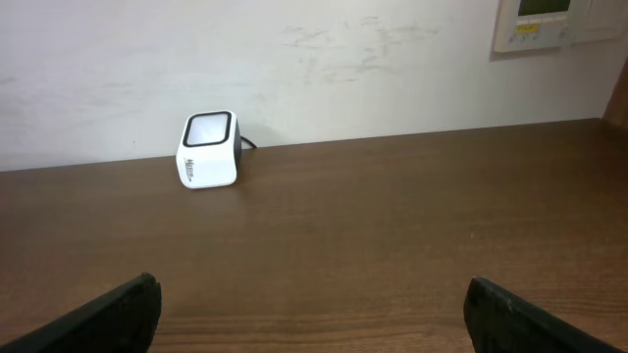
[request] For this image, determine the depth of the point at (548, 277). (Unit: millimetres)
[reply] Maybe 301 millimetres.
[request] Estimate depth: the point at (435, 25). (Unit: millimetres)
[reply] 538 millimetres, roughly.
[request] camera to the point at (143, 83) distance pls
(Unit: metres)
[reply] Estimated at 0.577 metres.
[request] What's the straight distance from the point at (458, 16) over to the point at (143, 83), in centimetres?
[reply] Approximately 56.4 centimetres.
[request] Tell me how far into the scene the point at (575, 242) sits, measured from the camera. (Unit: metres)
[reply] I'd say 0.337 metres.
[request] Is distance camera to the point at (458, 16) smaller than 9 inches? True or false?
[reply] false
